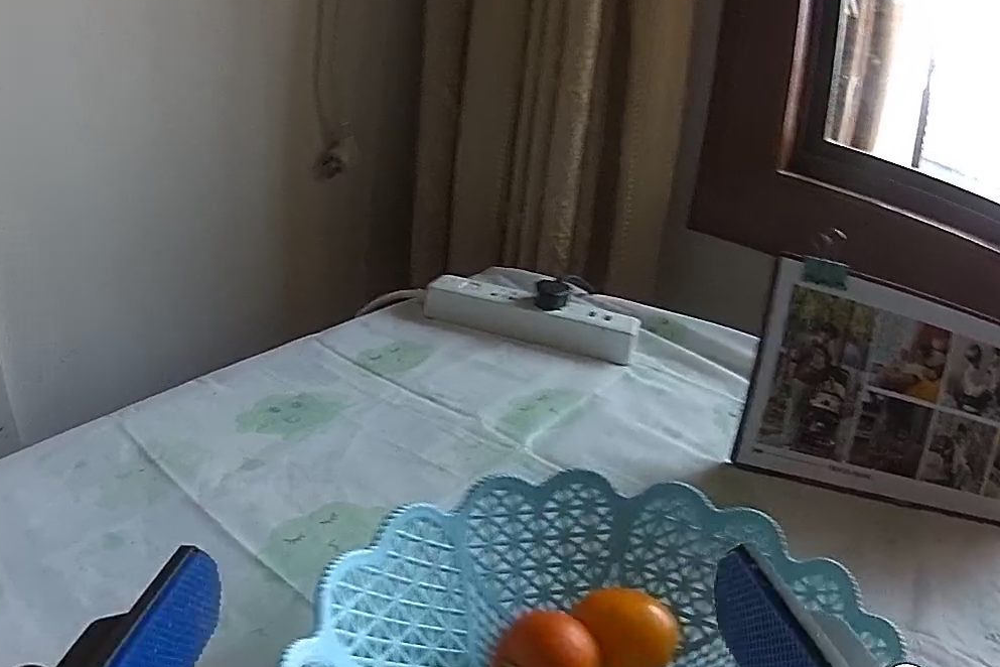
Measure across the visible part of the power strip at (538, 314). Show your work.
Real span: about 18.5 cm
Endpoints: (428, 288), (636, 337)
Span in pixels = sqrt((636 - 428)^2 + (337 - 288)^2) = 214 px
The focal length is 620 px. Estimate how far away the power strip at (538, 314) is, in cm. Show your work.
Distance from the camera = focal length * real span / span in pixels = 620 * 18.5 / 214 = 53.6 cm
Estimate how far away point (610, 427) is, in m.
0.41
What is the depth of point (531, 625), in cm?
20.9
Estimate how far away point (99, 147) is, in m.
0.53
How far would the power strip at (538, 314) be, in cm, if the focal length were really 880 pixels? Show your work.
Distance from the camera = focal length * real span / span in pixels = 880 * 18.5 / 214 = 76.1 cm
